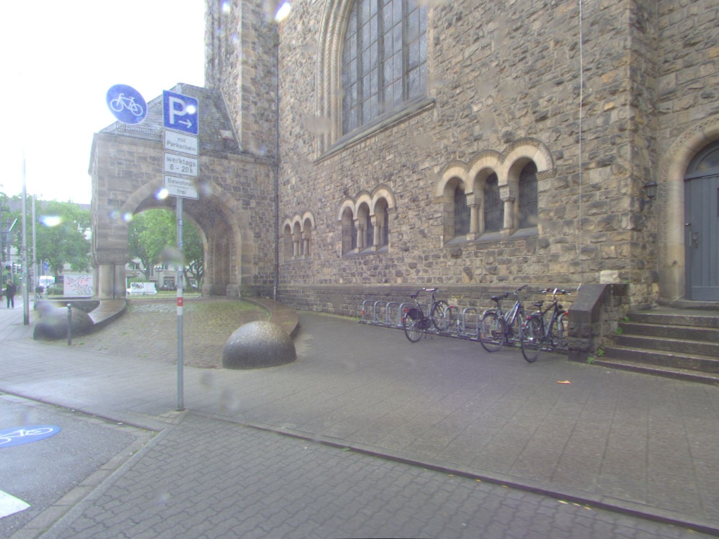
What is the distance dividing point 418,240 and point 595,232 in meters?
5.09

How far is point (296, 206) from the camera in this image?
1923 centimetres

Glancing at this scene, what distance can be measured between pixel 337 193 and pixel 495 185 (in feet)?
23.0

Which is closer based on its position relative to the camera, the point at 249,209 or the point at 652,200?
the point at 652,200

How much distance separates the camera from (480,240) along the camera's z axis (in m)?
10.3

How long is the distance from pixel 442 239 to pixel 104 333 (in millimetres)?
9188

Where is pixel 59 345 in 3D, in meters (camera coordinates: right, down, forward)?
(-6.93, 1.69, 10.57)

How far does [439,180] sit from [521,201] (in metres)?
2.42

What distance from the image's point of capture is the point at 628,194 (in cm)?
738

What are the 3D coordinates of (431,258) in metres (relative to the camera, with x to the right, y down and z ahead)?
(1.94, -0.29, 11.73)

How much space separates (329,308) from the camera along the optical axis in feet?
53.9

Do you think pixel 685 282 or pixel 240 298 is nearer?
pixel 685 282

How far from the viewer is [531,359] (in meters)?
7.07

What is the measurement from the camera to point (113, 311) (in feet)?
46.5

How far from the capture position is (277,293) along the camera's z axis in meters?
20.6

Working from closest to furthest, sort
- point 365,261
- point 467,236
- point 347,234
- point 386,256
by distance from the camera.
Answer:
point 467,236
point 386,256
point 365,261
point 347,234

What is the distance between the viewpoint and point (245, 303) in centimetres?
1875

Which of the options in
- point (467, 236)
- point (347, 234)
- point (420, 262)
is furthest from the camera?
point (347, 234)

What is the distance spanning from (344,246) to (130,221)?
28.7 feet

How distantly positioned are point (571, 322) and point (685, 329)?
6.19 ft

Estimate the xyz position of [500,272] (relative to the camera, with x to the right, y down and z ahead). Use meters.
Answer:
(3.15, 0.06, 9.71)

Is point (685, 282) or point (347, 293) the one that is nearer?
point (685, 282)

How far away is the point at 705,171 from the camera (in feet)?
24.7
